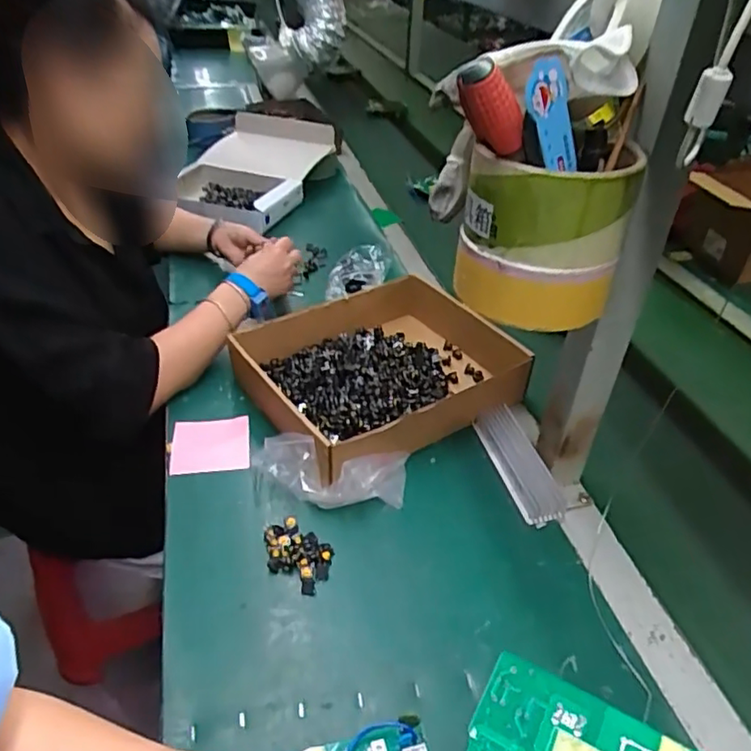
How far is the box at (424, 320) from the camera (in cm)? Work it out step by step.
Edge pixels: (268, 421), (505, 333)
True size ≈ 31.7 cm
Size in pixels = √((505 − 268)² + (421 − 333)²) = 253 px
Focal length ≈ 610 px
Distance from the camera = focal length × true size ÷ size in pixels = 610 × 31.7 ÷ 253 = 76.4 cm
